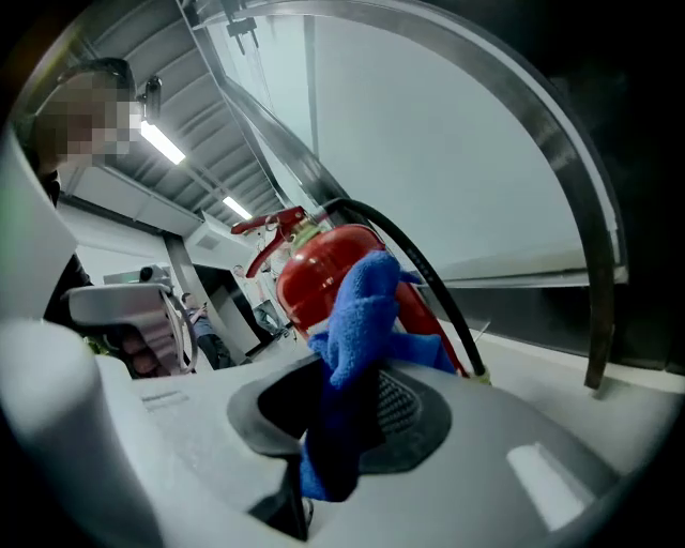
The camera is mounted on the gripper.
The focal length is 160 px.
nearer the camera? the spot at pixel 231,359 or the spot at pixel 253,189
a: the spot at pixel 253,189
b: the spot at pixel 231,359
=> b
what is distance between the spot at pixel 219,289 and the cloth at pixel 359,344
a: 2568 centimetres
b: 1235 centimetres
c: 594 centimetres
d: 5337 centimetres
=> c
Tell me the distance from the camera to the cloth at pixel 359,344.
a: 8 centimetres
b: 3 centimetres
c: 6 centimetres
d: 4 centimetres
=> a
Find the depth of the spot at pixel 402,188.
a: 6 centimetres
b: 35 centimetres
c: 20 centimetres
d: 11 centimetres
=> b
Which one is less deep in the scene, the spot at pixel 215,253 or the spot at pixel 219,289?
a: the spot at pixel 219,289
b: the spot at pixel 215,253
=> b
